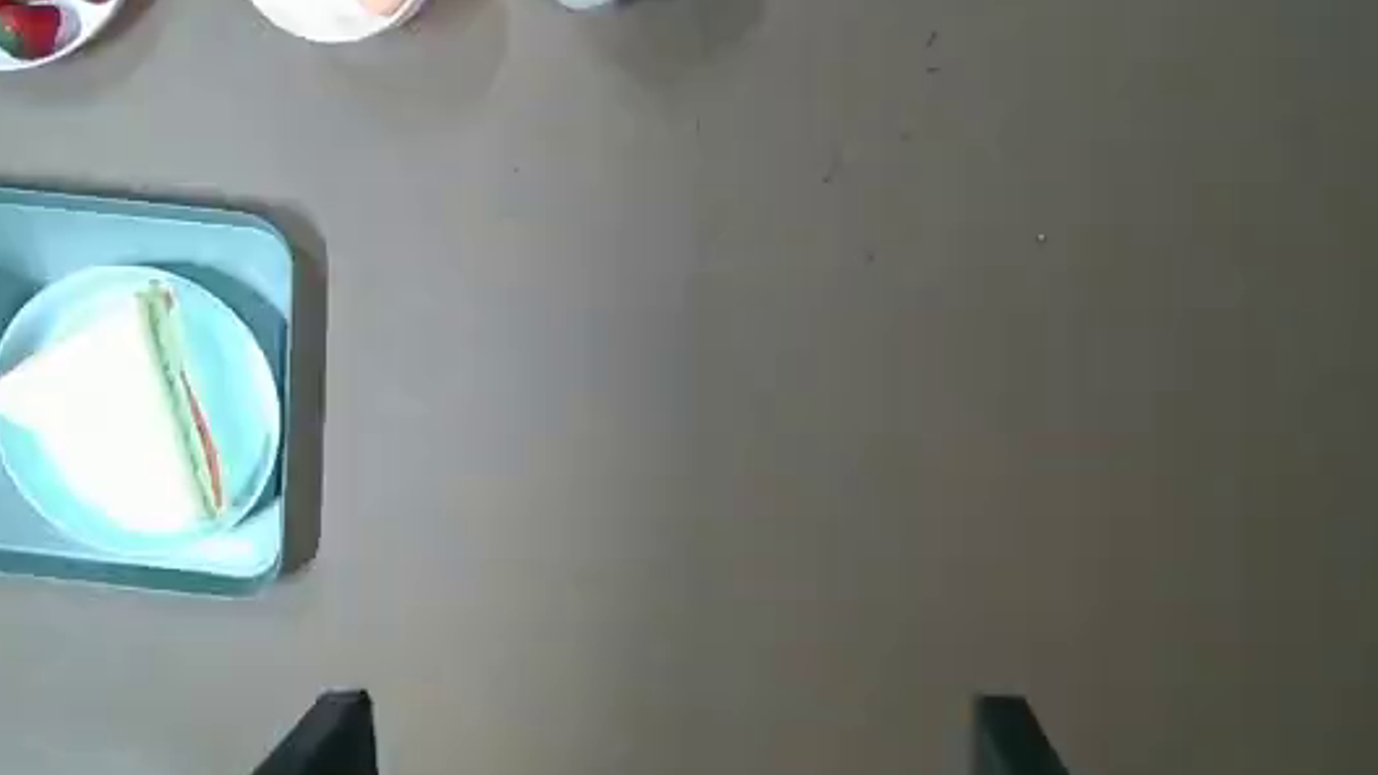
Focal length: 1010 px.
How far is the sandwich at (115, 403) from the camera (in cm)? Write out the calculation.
Physical span: about 13.4 cm
Edge pixels: (69, 334), (196, 525)
Span in the image = sqrt((196 - 69)^2 + (525 - 334)^2) = 229 px
Distance from the camera = focal length * physical span / span in the image = 1010 * 13.4 / 229 = 59.1 cm
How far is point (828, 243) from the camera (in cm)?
61.8
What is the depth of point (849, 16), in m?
0.60
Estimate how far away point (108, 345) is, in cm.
58.5
